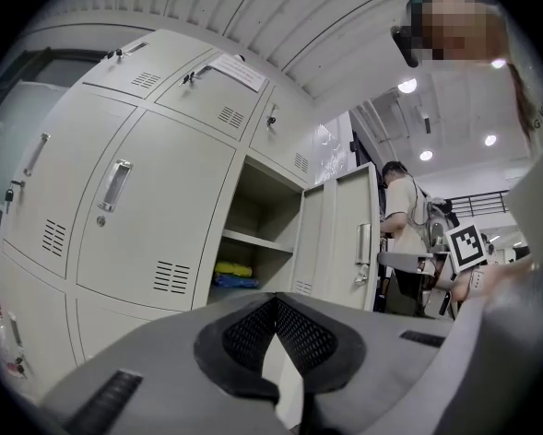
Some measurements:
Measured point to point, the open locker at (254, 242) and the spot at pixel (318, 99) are 1.783 meters apart.
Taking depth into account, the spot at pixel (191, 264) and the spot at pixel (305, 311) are 0.276 meters apart.
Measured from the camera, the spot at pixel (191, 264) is 0.267 meters away.
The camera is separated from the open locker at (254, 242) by 0.421 meters.
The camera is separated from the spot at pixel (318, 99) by 1.280 meters.
